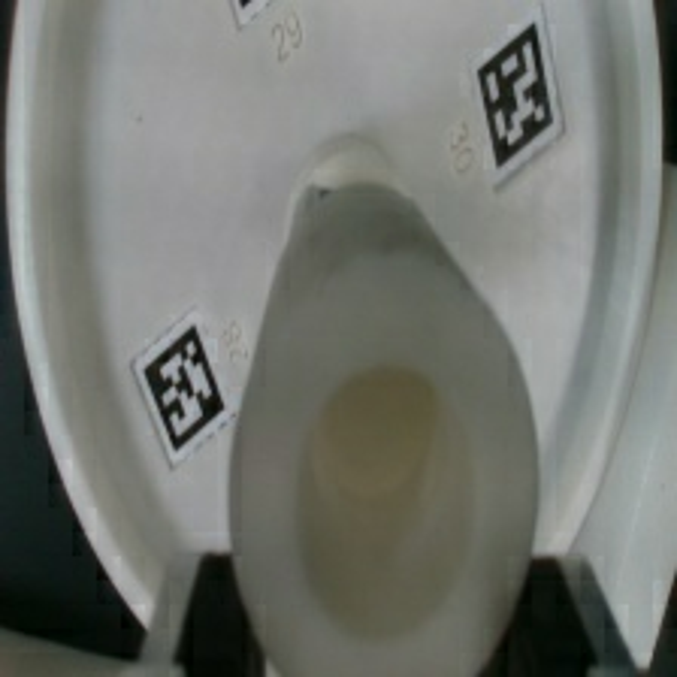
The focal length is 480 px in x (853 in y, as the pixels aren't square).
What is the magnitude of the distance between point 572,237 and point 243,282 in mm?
113

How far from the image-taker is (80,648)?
0.603 ft

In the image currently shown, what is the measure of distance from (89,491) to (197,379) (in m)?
0.040

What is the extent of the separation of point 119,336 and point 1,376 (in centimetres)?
4.2

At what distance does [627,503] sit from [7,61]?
215 mm

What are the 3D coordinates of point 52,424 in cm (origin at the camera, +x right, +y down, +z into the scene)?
(-9.3, 1.6, 15.3)

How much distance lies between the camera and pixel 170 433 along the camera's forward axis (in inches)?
6.68

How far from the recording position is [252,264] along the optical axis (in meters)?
0.161

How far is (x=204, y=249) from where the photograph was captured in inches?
6.25

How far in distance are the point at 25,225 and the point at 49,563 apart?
0.074 metres

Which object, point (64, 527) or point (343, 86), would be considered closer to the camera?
point (343, 86)

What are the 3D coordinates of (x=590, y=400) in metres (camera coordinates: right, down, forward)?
(0.088, 0.014, 0.171)

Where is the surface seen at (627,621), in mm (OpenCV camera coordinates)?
(97, 56, 164)

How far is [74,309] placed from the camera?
15.7 centimetres

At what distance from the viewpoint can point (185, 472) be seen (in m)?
0.173

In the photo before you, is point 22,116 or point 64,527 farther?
point 64,527

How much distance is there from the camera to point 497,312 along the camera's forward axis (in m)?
0.168

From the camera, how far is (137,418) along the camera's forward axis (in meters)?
0.168

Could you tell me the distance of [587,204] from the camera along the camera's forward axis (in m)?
0.163

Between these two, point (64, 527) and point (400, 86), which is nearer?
point (400, 86)

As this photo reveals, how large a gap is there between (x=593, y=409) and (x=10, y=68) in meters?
0.200
